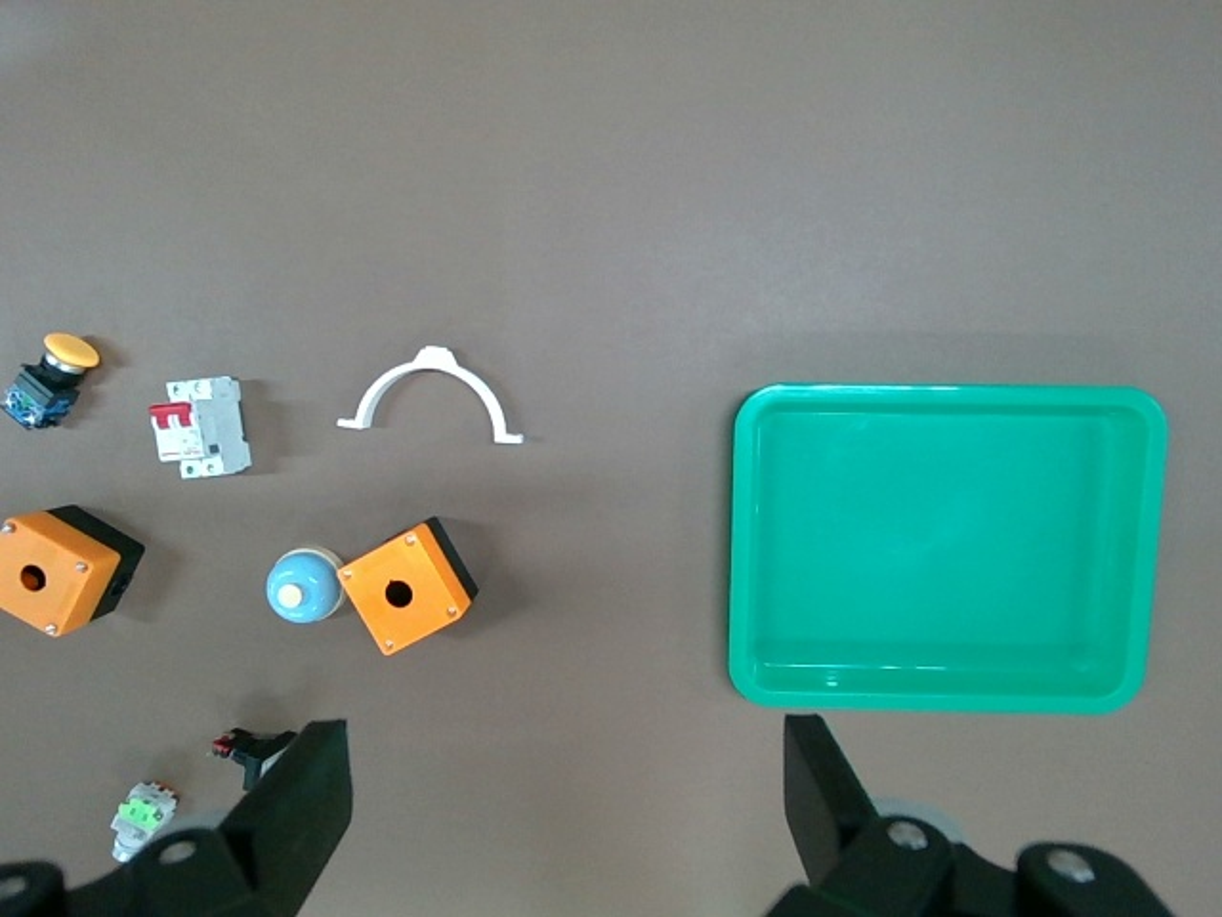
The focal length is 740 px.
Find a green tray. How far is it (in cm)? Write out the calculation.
Location: (944, 545)
Endpoints: (733, 543), (1156, 551)
Size in pixels = √((1156 − 733)² + (551 − 543)²) = 423 px
Actual size ≈ 32.9 cm
Depth = focal length × actual size ÷ size in pixels = 740 × 32.9 ÷ 423 = 57.6 cm
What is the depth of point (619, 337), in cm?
59.9
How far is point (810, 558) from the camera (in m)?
0.61
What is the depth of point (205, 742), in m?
0.66
